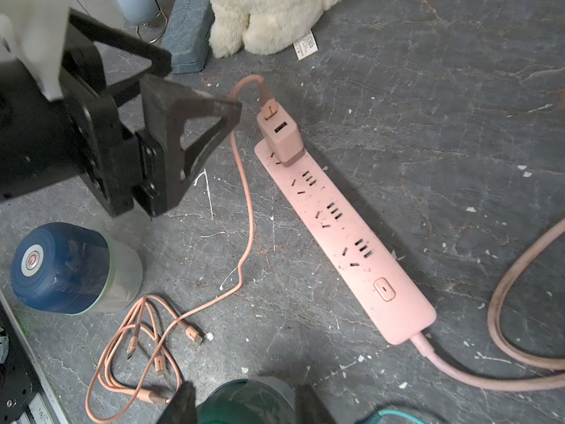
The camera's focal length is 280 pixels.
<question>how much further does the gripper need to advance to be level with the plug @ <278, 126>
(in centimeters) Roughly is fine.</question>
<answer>21 cm</answer>
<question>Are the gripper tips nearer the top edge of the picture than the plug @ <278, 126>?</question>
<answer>no</answer>
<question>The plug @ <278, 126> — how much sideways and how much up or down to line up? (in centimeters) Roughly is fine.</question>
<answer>2 cm right; 6 cm up</answer>
